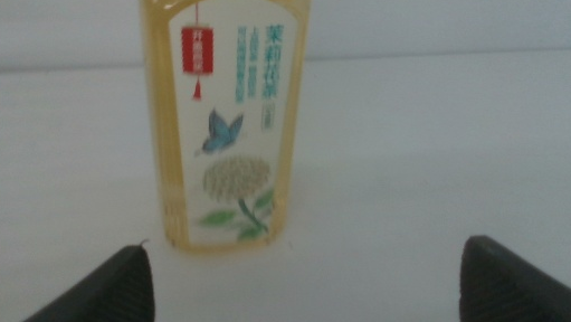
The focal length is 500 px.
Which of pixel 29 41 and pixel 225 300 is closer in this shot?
pixel 225 300

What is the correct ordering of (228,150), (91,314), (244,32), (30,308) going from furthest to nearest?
(30,308), (228,150), (244,32), (91,314)

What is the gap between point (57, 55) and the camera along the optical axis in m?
0.369

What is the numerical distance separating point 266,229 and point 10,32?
0.242m

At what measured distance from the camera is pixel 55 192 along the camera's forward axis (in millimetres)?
272

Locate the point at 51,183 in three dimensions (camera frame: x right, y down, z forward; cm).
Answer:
(-12.6, 1.2, 27.7)

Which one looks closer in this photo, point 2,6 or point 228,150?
point 228,150

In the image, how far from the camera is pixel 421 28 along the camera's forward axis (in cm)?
41.5

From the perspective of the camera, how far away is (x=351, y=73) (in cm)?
39.0

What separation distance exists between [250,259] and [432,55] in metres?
0.266

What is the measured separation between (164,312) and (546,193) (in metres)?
0.227

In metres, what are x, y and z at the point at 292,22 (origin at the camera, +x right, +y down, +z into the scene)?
(0.002, -0.046, 0.166)

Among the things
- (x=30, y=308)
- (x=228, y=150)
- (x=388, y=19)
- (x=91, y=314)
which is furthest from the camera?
(x=388, y=19)

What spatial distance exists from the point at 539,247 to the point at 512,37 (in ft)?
0.791

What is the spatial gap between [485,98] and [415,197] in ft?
0.437

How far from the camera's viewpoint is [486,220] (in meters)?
0.280

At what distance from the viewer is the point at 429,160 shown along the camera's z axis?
0.316 meters

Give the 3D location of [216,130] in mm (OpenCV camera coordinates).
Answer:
(-26, -11, 188)

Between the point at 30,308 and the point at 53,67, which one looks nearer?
the point at 30,308

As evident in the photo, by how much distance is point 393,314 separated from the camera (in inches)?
9.06

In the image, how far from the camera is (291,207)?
0.277 m

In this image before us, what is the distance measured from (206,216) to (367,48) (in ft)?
0.818

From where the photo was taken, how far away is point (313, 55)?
40.8 centimetres
